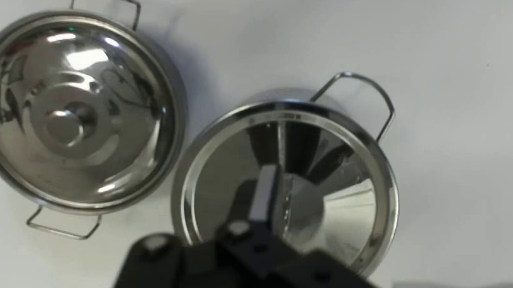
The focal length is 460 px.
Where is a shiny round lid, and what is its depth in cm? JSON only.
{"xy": [77, 109], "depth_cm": 21.3}
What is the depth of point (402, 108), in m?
0.26
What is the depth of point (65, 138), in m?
0.21
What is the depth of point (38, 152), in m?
0.22
